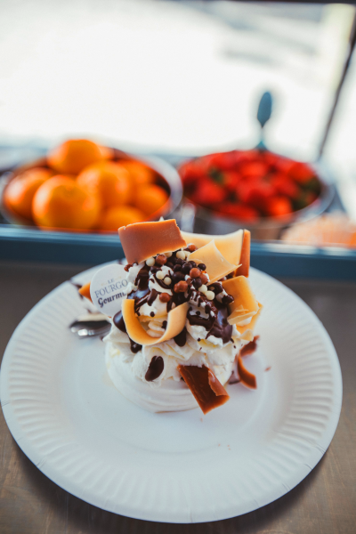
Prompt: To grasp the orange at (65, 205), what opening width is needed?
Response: approx. 6.4 cm

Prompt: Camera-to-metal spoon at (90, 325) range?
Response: approx. 44.3 cm

